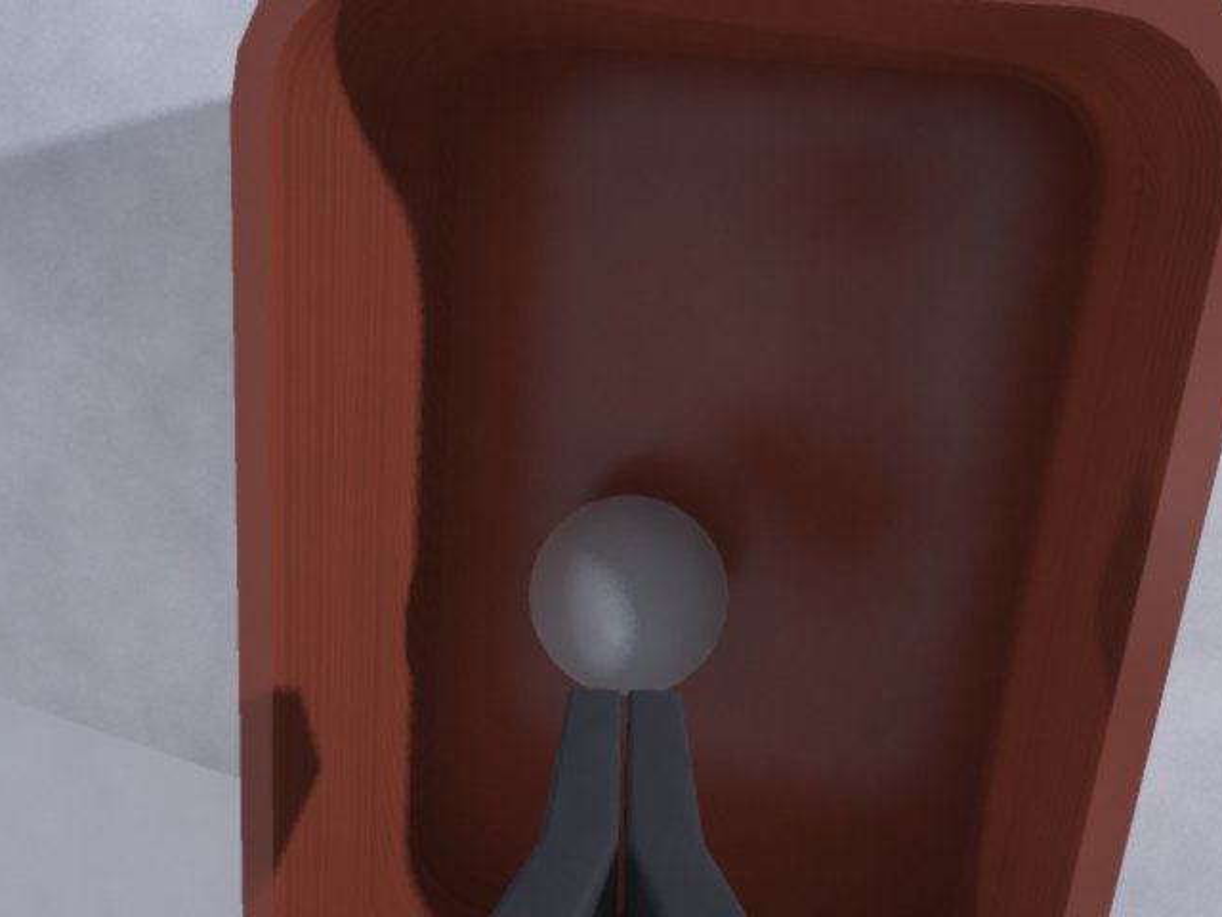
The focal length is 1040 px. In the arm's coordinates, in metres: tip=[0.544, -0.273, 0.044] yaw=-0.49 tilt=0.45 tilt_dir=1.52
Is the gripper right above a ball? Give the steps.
Ball: pixel (629, 595)
Where the gripper would land: (689, 586)
Error right in the image ≈ -0.010 m
Error up in the image ≈ -0.001 m
Image right, in the arm's axes = (cos(yaw), sin(yaw)) = (cos(-0.49), sin(-0.49)) = (0.882, -0.471)
Image up, in the arm's axes = (-sin(yaw), cos(yaw)) = (0.471, 0.882)
Move = error right × image right + error up × image up = -0.010 × (0.882, -0.471) + (-0.001) × (0.471, 0.882) = (-0.009, 0.004) m
Goal = tip + move = (0.544, -0.273) + (-0.009, 0.004) = (0.535, -0.269) m
Length of the move = √((-0.009)² + 0.004²) = 0.010 m
Lined up (within 0.02 m)? 0.010 < 0.02, so yes
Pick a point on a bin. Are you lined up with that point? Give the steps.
Bin: pixel (760, 350)
Where the gripper would land: (689, 586)
Error right in the image ≈ 0.008 m
Error up in the image ≈ 0.040 m
Image right, in the arm's axes = (cos(yaw), sin(yaw)) = (cos(-0.49), sin(-0.49)) = (0.882, -0.471)
Image up, in the arm's axes = (-sin(yaw), cos(yaw)) = (0.471, 0.882)
Move = error right × image right + error up × image up = 0.008 × (0.882, -0.471) + 0.040 × (0.471, 0.882) = (0.026, 0.032) m
Goal = tip + move = (0.544, -0.273) + (0.026, 0.032) = (0.570, -0.241) m
Length of the move = √(0.026² + 0.032²) = 0.041 m
Lined up (within 0.02 m)? 0.041 ≥ 0.02, so no
